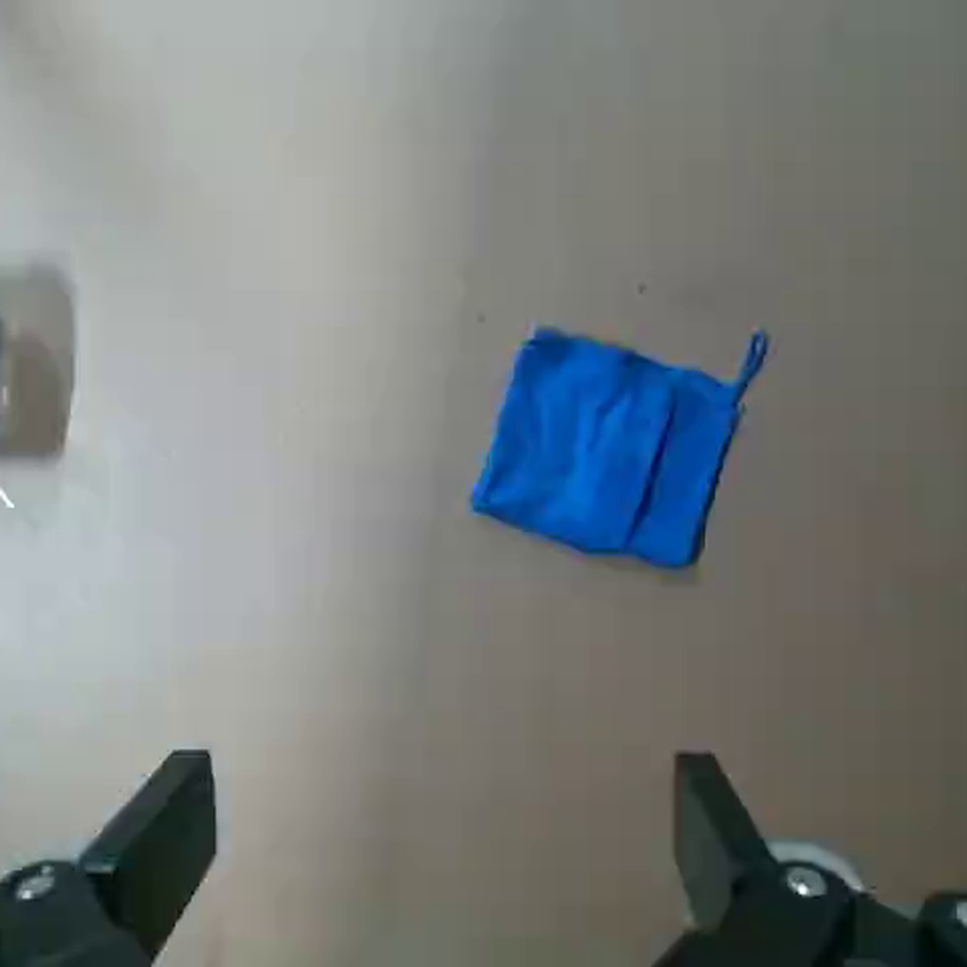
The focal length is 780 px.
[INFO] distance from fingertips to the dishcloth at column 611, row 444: 44.7 cm.
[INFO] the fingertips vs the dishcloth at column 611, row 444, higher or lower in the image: Lower.
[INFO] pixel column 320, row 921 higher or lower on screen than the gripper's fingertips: Lower.
